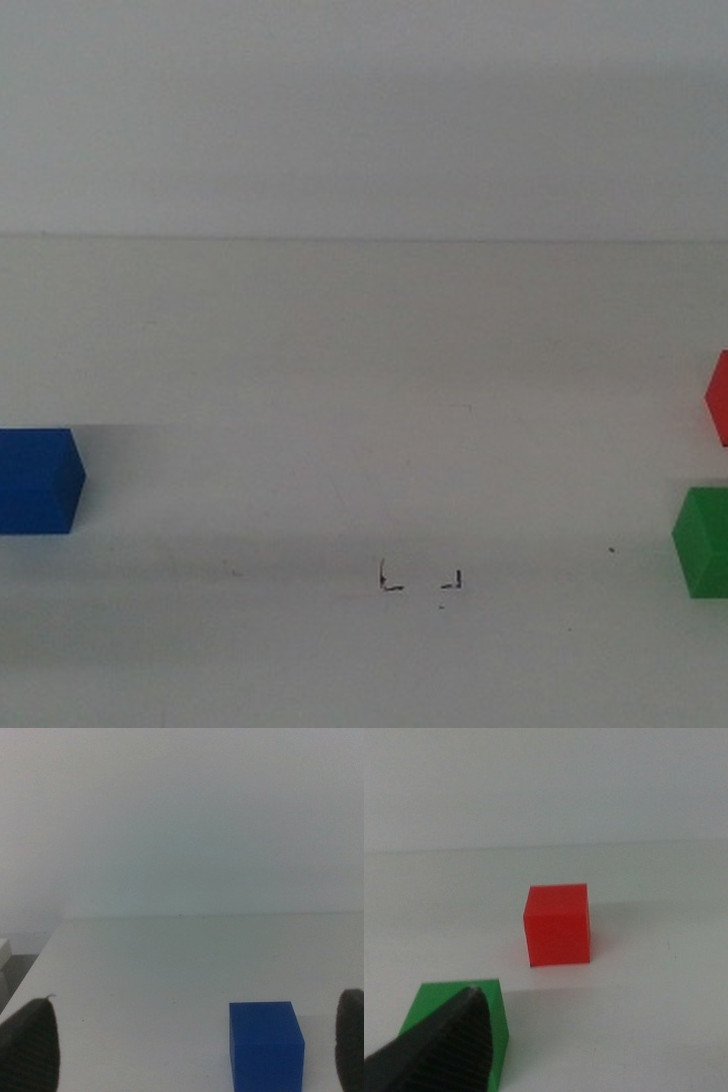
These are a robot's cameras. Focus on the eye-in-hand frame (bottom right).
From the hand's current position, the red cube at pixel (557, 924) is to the left.
